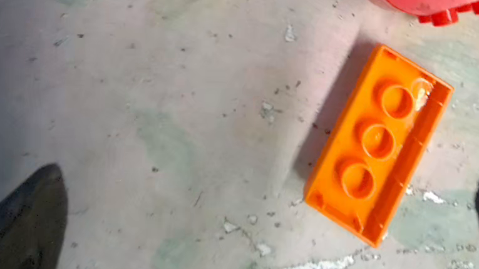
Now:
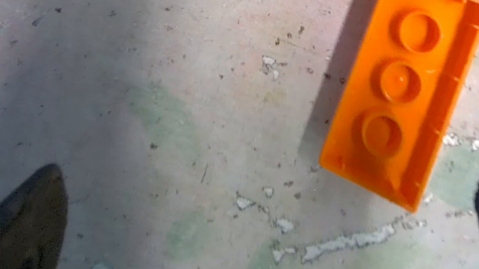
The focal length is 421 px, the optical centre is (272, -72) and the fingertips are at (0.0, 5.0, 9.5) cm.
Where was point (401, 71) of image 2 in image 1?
[378, 130]
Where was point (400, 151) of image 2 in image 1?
[369, 195]
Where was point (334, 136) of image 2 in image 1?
[319, 177]
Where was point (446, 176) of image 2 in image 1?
[400, 219]
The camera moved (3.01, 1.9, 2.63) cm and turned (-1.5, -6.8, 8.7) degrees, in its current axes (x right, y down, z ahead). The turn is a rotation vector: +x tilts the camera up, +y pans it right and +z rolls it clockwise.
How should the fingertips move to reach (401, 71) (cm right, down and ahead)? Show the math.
Same point in image 1: (378, 130)
Lens distortion: small
Corrected for the turn = (378, 130) rotated by (1.5, 6.8, -8.7) degrees = (461, 102)
Shift in x = 461 - 401 = 60 px
Pixels from centre = 461 - 272 = 189 px
Depth = (focal length * move right - pixels from centre * move ahead) / shift = (421 * 3.01 - 189 * 2.63) / 60 = (1267.21 - 497.07) / 60 = 770.14 / 60 = 12.8 cm
Right of the camera: about 4.0 cm
Down from the camera: about 4.1 cm
Offset = (right, down, depth) - fingertips = (4.0, 4.1, 12.8) - (0.0, 5.0, 9.5) = (4.0, -0.9, 3.3) cm
Is that point where the fingertips would close? no
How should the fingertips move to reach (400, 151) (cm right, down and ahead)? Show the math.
Same point in image 1: (369, 195)
Lens distortion: small
Corrected for the turn = (369, 195) rotated by (1.5, 6.8, -8.7) degrees = (461, 168)
Shift in x = 461 - 400 = 61 px
Pixels from centre = 461 - 272 = 189 px
Depth = (focal length * move right - pixels from centre * move ahead) / shift = (421 * 3.01 - 189 * 2.63) / 61 = (1267.21 - 497.07) / 61 = 770.14 / 61 = 12.6 cm
Right of the camera: about 3.9 cm
Down from the camera: about 6.3 cm
Offset = (right, down, depth) - fingertips = (3.9, 6.3, 12.6) - (0.0, 5.0, 9.5) = (3.9, 1.3, 3.1) cm
Is that point where the fingertips would close? no
